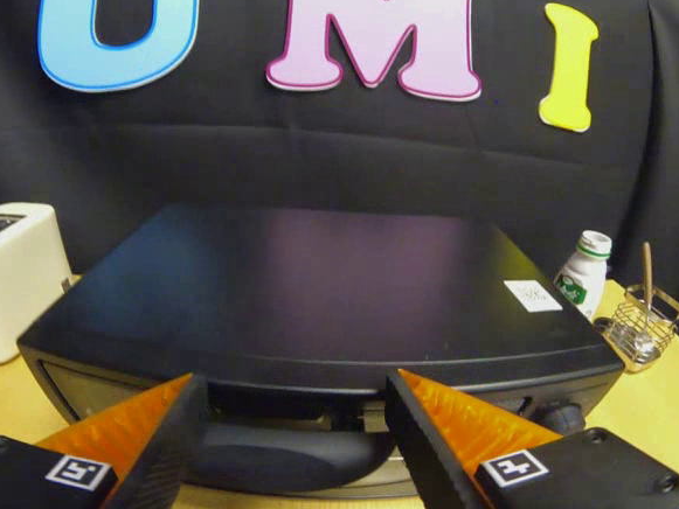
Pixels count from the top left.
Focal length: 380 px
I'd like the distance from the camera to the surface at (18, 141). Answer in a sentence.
From the lens, the surface at (18, 141) is about 477 mm away.
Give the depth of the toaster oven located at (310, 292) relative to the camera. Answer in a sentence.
The depth of the toaster oven located at (310, 292) is 214 mm.
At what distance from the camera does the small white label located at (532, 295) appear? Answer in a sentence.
The small white label located at (532, 295) has a depth from the camera of 224 mm.
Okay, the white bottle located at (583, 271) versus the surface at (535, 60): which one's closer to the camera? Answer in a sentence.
Of the surface at (535, 60) and the white bottle located at (583, 271), the one nearer the lens is the white bottle located at (583, 271).
